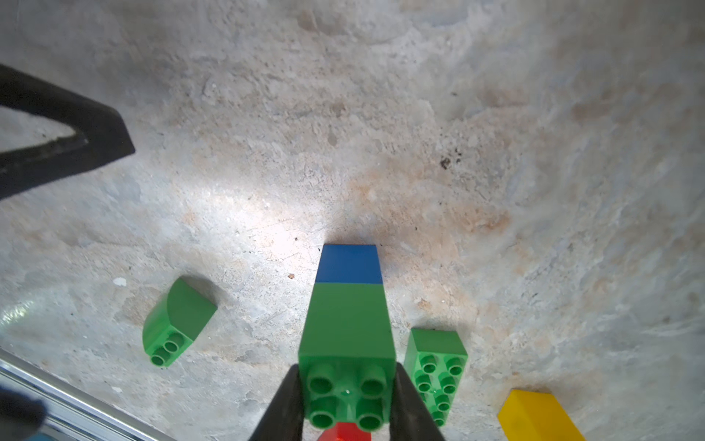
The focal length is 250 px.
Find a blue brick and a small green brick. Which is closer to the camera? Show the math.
Blue brick: pixel (349, 263), depth ≈ 12.8 cm
Small green brick: pixel (347, 332), depth ≈ 8.8 cm
Comparison: 8.8 < 12.8
Closer: small green brick
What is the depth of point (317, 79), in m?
0.117
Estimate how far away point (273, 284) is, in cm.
16.2
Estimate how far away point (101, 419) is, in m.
0.224
